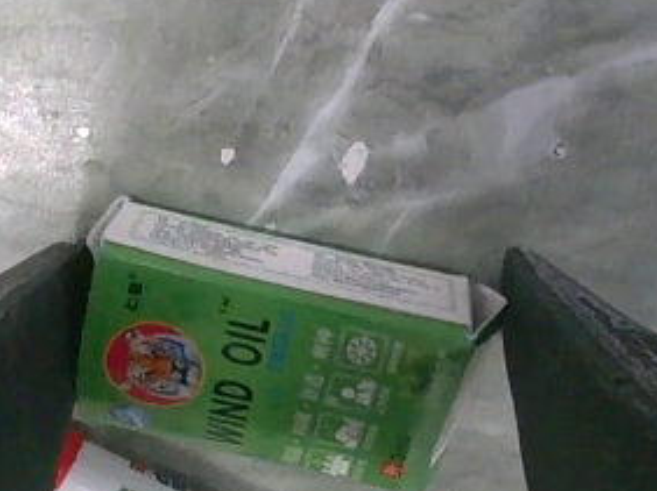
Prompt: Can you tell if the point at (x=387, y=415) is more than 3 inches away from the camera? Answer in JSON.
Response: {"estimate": true}

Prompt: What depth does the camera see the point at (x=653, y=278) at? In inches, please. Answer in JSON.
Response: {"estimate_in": 6.0}

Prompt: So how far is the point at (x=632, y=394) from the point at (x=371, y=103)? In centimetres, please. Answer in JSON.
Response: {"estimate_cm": 6.6}

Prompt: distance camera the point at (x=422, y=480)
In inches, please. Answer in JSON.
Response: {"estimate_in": 5.8}

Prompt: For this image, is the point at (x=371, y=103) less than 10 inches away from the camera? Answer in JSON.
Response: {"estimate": true}

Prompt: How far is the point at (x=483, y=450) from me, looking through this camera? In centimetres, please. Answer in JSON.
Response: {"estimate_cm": 17.0}

